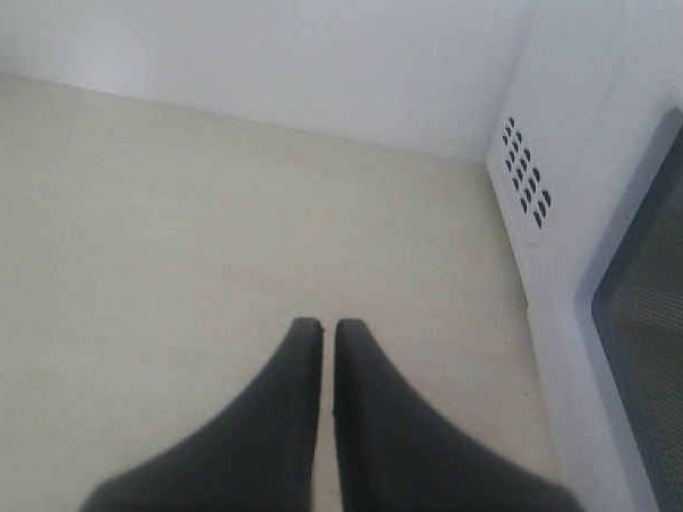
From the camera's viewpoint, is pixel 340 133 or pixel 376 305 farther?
pixel 340 133

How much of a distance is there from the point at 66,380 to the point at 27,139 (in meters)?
0.326

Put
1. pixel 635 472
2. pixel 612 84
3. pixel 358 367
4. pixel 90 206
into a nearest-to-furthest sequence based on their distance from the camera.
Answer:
pixel 358 367, pixel 635 472, pixel 612 84, pixel 90 206

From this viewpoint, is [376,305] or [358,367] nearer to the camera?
[358,367]

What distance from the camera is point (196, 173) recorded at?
0.542 m

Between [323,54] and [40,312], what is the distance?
384mm

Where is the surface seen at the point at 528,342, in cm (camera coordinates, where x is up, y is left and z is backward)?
(-6.3, -13.6, -41.2)

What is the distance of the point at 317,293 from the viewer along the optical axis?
1.381ft

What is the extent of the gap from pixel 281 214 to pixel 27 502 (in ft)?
0.970

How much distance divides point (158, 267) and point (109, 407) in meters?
0.127

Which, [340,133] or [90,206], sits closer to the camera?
[90,206]

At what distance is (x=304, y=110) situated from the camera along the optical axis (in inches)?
25.09

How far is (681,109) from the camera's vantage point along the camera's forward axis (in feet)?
0.951

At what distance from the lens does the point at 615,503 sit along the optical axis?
30.6 centimetres

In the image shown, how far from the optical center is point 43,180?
0.492 metres

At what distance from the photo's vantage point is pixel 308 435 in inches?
3.12

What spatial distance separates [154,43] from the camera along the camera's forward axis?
0.607m

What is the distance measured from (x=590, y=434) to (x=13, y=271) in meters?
0.390

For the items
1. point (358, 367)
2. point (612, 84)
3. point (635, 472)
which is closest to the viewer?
point (358, 367)

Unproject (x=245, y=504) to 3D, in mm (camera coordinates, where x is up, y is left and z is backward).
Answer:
(-23, 9, -52)

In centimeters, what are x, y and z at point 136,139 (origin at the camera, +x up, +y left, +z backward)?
(12.2, 21.5, -58.1)

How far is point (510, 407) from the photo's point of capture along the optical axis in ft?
1.178

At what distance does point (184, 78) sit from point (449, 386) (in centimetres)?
46.1
